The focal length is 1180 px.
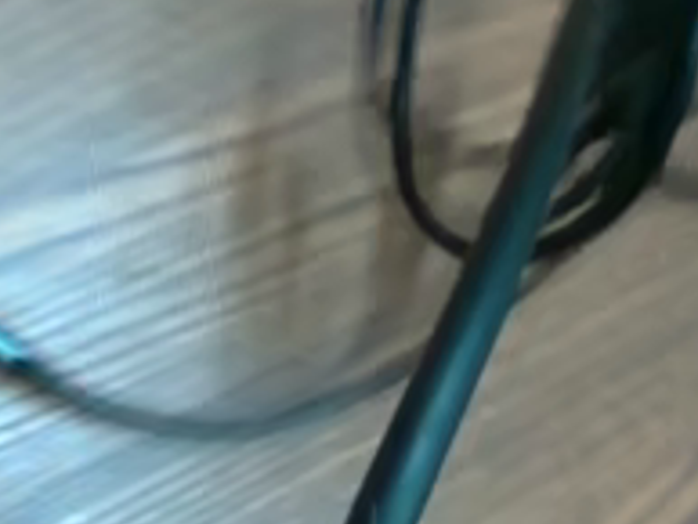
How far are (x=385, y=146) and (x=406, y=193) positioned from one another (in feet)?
0.054

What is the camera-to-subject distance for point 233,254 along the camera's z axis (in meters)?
0.346

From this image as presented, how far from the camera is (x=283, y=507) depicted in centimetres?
33.4

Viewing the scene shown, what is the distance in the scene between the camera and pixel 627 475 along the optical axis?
1.238ft

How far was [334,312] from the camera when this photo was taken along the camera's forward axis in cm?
35.3

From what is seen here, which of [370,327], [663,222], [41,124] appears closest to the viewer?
[41,124]

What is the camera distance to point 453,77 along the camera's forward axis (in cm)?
38.8

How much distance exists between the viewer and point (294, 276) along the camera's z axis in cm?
35.1

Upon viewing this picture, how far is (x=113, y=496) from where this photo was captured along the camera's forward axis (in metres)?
0.317

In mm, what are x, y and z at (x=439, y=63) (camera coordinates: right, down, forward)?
(29, -65, 387)

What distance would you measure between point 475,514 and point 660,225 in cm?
12.3

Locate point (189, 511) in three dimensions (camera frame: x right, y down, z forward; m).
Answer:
(-0.044, 0.069, 0.324)

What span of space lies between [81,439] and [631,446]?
17.6 cm

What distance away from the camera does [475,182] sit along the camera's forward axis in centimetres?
38.2

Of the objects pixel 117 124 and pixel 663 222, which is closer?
pixel 117 124

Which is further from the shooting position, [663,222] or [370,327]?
[663,222]

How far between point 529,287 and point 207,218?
108 mm

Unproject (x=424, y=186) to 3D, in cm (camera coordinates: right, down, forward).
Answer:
(2.4, -2.4, 37.5)

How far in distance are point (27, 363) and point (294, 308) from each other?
79 millimetres

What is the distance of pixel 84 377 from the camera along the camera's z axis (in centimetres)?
32.2

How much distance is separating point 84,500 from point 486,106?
18.1cm

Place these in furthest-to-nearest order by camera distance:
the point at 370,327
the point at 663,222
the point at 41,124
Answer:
the point at 663,222 → the point at 370,327 → the point at 41,124
